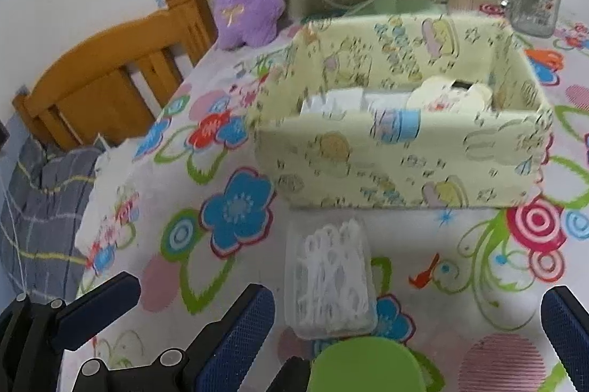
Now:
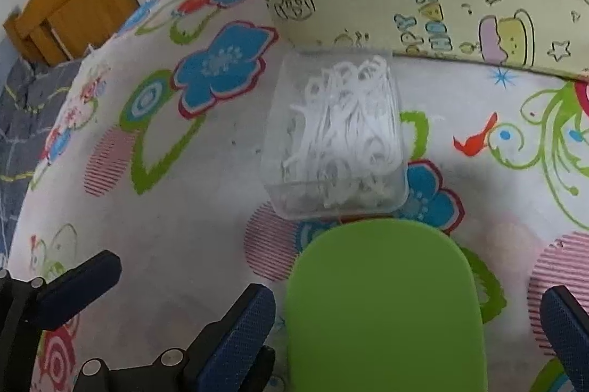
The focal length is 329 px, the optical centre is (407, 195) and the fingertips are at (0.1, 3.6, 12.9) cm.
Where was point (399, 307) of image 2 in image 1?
[376, 389]
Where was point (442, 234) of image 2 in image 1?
[399, 345]
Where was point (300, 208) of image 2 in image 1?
[311, 332]
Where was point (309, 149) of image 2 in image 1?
[313, 294]
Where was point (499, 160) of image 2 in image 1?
[440, 289]
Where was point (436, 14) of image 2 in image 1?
[390, 186]
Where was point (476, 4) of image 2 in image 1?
[417, 177]
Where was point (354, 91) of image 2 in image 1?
[337, 251]
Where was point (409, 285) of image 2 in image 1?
[381, 376]
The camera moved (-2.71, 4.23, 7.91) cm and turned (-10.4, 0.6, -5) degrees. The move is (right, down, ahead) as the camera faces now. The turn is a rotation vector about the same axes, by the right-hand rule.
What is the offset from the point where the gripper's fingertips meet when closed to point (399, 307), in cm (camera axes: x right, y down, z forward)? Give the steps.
In image 1: (376, 389)
Lens distortion: too large to triangulate
Depth ~ 11.4 cm
Right of the camera = (x - centre x) * depth / focal length = (399 - 407) * 11.4 / 329 = -0.3 cm
Down from the camera = (y - centre y) * depth / focal length = (307 - 195) * 11.4 / 329 = 3.9 cm
From the fingertips = (right, down, depth) - fingertips = (-0.3, 3.9, 11.4) - (0.1, 3.6, 12.9) = (-0.4, 0.3, -1.5) cm
Is that point where the fingertips would close? yes
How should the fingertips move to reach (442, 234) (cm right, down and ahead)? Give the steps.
In image 1: (399, 345)
Lens distortion: small
Corrected for the turn = (399, 345) rotated by (10.4, -0.6, 5) degrees = (386, 277)
Parallax in x = 386 - 442 = -56 px
Pixels from centre = 386 - 407 = -21 px
Depth = (focal length * move right - pixels from centre * move ahead) / parallax = (329 * (-2.71) - (-21) * 7.91) / (-56) = (-891.59 - (-166.11)) / (-56) = -725.48 / (-56) = 13.0 cm
Right of the camera = (x - centre x) * depth / focal length = (442 - 407) * 13.0 / 329 = 1.4 cm
Down from the camera = (y - centre y) * depth / focal length = (234 - 195) * 13.0 / 329 = 1.5 cm
From the fingertips = (right, down, depth) - fingertips = (1.4, 1.5, 13.0) - (0.1, 3.6, 12.9) = (1.3, -2.1, 0.1) cm
Is that point where the fingertips would close? no
